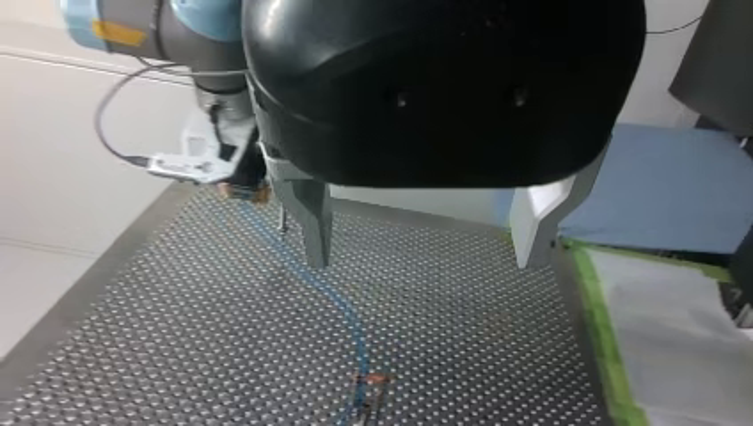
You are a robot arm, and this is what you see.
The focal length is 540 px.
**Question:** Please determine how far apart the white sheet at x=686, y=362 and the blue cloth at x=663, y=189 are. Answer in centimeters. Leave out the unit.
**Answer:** 52.7

